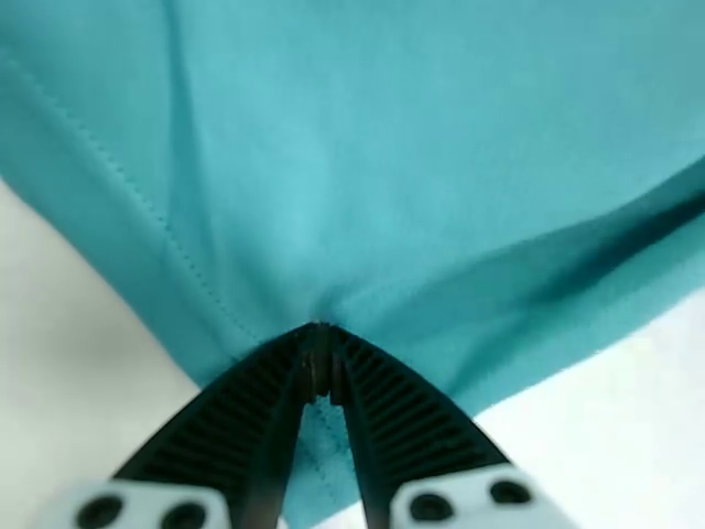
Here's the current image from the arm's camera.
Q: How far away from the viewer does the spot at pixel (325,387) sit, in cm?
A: 12.0cm
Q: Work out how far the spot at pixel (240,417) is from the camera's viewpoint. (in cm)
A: 9.4cm
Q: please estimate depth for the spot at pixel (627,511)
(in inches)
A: 6.2in
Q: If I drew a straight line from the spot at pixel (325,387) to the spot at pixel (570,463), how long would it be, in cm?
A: 8.3cm
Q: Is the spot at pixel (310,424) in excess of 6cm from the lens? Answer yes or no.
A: yes
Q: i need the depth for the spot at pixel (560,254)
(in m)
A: 0.137m
